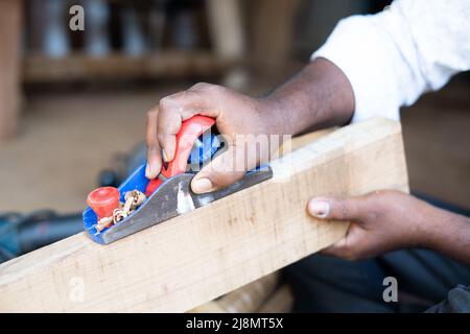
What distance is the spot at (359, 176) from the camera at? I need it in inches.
42.3 in
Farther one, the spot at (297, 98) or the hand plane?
The spot at (297, 98)
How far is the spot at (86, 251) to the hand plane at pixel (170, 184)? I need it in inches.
4.6 in
